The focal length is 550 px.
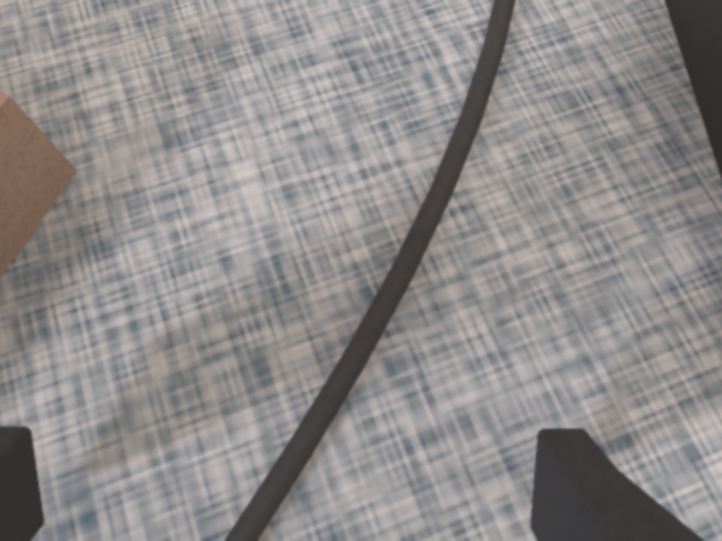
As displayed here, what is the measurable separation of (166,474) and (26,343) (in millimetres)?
37

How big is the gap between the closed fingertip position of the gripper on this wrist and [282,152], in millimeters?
65

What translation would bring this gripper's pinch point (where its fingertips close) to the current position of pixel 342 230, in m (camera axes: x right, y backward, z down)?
(0.008, -0.026, -0.040)

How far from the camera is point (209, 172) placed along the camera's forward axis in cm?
11.4

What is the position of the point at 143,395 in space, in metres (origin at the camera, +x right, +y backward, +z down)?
(-0.040, -0.099, 0.023)

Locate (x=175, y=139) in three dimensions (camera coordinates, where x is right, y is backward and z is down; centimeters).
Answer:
(-4.0, -11.6, -2.8)

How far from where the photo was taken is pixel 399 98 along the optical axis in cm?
12.1

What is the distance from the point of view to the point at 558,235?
0.370ft

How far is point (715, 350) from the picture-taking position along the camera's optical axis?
107 mm

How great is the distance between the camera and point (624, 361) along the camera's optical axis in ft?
0.346

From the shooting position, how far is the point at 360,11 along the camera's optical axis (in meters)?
0.128

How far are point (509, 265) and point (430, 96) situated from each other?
41 millimetres

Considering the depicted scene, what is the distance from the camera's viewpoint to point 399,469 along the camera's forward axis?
0.097 m

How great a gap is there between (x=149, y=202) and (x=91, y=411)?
0.042 meters

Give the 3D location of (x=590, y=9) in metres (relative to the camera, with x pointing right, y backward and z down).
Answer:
(0.053, -0.131, -0.061)

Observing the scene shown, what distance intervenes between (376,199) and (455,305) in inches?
1.05

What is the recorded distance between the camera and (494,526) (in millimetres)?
95

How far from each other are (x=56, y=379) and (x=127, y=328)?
15 millimetres

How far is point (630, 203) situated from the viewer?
11.6 centimetres

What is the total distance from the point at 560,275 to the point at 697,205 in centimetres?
3.4
